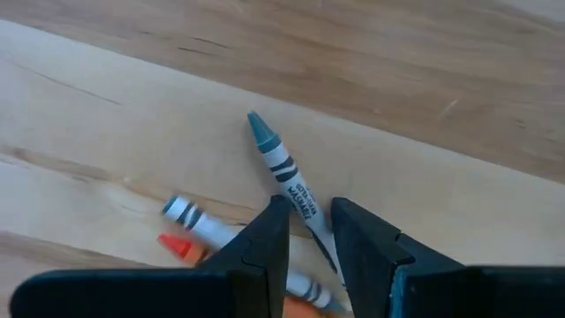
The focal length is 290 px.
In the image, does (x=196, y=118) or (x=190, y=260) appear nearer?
(x=196, y=118)

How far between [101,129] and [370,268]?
0.096 m

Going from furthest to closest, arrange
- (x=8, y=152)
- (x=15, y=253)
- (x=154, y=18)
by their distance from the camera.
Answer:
1. (x=15, y=253)
2. (x=8, y=152)
3. (x=154, y=18)

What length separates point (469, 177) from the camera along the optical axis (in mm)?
101

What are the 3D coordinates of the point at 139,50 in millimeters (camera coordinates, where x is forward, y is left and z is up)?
(86, 45, 33)

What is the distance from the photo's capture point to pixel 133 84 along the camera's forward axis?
9.0cm

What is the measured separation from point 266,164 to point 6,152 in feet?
0.311

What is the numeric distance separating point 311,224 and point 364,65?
0.191ft

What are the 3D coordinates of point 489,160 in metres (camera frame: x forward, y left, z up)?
(0.097, -0.069, -0.001)

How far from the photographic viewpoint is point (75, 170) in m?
0.106

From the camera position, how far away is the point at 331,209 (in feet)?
0.356

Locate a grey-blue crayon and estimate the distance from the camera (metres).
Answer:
(281, 168), 0.095 metres

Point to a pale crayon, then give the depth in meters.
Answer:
[187,212], 0.110 meters

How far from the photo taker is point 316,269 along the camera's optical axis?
12.3 centimetres

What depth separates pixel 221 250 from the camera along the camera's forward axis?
2.54 inches

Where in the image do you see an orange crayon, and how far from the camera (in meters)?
[176, 244], 0.118 meters

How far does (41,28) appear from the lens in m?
0.084

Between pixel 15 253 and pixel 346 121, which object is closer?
pixel 346 121

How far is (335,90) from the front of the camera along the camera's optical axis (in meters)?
0.089

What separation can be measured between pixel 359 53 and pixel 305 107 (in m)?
0.023
